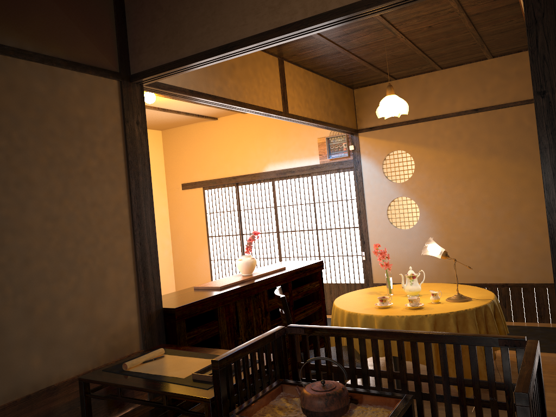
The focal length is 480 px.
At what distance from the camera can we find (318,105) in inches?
215

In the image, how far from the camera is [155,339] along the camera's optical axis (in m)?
3.06

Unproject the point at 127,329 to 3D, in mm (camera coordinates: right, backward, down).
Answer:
(-907, -2906, 817)

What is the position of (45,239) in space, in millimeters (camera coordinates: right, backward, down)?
(-1212, -2512, 233)

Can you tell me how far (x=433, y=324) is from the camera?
134 inches

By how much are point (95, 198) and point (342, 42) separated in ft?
9.25

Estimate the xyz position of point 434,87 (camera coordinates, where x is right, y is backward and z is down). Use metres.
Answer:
(1.92, -5.89, -1.31)

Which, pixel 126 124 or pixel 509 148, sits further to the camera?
pixel 509 148

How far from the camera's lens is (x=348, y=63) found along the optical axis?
17.3 feet

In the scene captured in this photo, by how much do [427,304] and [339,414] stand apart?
210 cm

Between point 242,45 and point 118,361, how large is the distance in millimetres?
1890

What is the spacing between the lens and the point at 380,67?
5510 millimetres

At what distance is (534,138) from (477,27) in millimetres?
1608

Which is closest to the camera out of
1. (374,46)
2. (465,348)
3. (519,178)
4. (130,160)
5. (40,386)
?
(40,386)

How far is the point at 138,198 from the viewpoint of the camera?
3058 millimetres

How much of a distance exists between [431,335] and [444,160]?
4.12 metres

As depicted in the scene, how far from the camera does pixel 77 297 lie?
2.64 meters

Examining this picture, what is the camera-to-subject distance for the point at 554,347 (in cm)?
451

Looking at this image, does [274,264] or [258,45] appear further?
[274,264]

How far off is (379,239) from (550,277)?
1.98m

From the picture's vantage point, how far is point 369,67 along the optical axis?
17.8 feet

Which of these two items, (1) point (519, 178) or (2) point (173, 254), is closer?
(1) point (519, 178)

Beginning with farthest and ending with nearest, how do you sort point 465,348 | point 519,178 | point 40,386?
point 519,178 → point 465,348 → point 40,386
